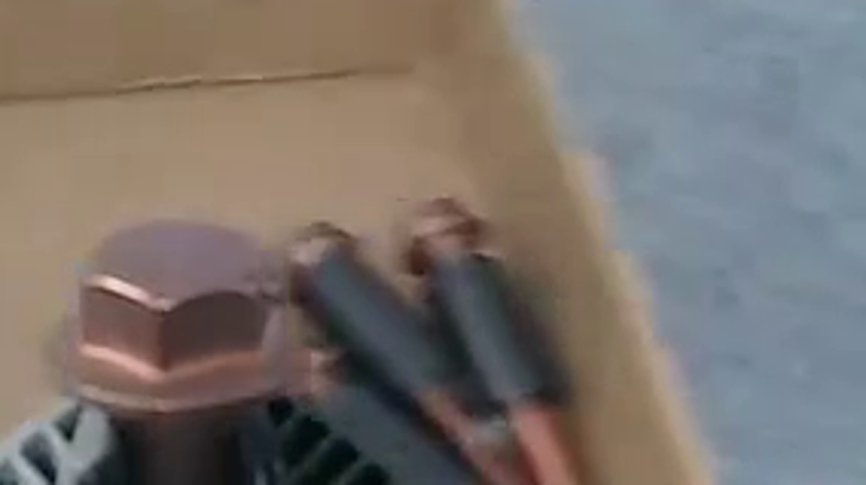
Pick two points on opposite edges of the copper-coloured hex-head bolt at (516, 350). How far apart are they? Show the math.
Actual span: about 1.7 cm
Opposite edges: (475, 374), (544, 334)
Apparent span = sqrt((544 - 475)^2 + (374 - 334)^2) = 80 px
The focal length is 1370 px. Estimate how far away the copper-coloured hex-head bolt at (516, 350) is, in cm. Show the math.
Distance from the camera = focal length * actual span / apparent span = 1370 * 1.7 / 80 = 29.1 cm
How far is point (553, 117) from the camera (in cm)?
28.4
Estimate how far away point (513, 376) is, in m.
0.272
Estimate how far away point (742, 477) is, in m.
0.286
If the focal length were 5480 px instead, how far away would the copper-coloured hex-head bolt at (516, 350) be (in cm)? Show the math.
Distance from the camera = focal length * actual span / apparent span = 5480 * 1.7 / 80 = 116.5 cm
